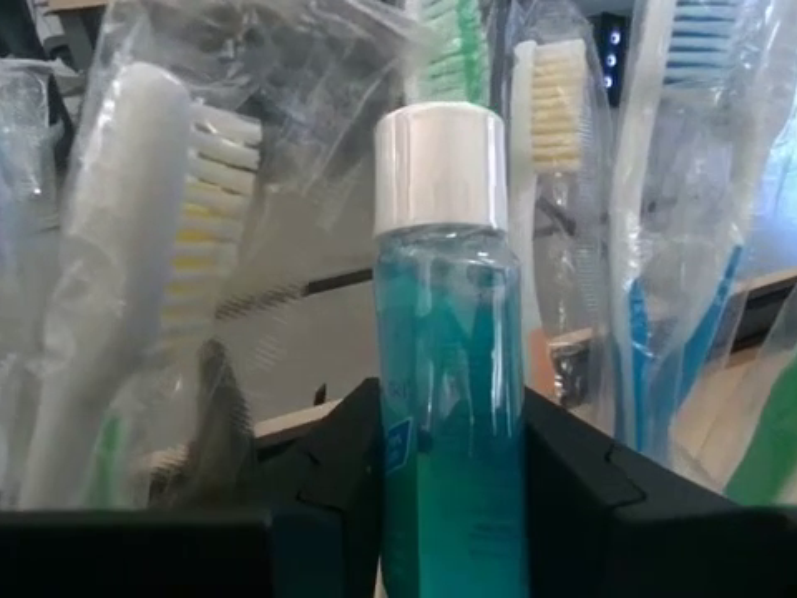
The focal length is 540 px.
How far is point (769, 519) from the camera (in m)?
0.04
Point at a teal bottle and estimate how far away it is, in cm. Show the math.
Location: (442, 334)
Opposite edges: (378, 353), (521, 347)
Size in pixels = √((521 − 378)² + (353 − 347)²) = 143 px
True size ≈ 2.3 cm
Distance = focal length × true size / size in pixels = 540 × 2.3 / 143 = 8.7 cm
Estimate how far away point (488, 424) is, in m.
0.08
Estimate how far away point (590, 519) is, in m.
0.06
